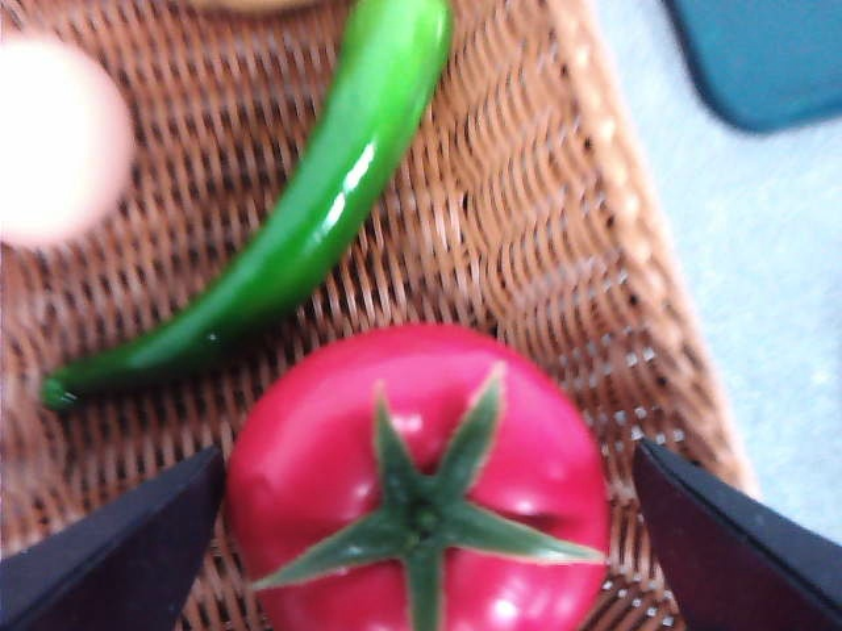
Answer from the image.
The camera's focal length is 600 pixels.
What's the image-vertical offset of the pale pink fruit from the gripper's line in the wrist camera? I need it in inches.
Up: 2.3 in
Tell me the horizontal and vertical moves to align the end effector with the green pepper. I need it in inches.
Left: 1.3 in, up: 1.7 in
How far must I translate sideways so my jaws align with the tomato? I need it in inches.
Left: 0.1 in
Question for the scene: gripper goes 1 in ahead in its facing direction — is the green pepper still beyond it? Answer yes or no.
Yes
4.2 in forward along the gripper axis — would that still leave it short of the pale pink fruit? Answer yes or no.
No
